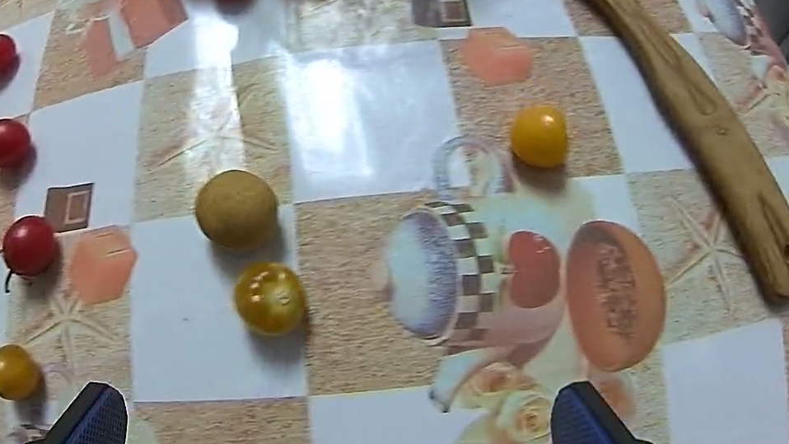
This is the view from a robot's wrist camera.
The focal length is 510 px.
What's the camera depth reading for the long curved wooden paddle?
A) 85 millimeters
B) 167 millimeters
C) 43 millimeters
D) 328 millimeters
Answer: B
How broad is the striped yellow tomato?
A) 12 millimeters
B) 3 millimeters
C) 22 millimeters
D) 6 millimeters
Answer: C
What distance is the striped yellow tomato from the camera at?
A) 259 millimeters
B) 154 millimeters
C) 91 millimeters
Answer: B
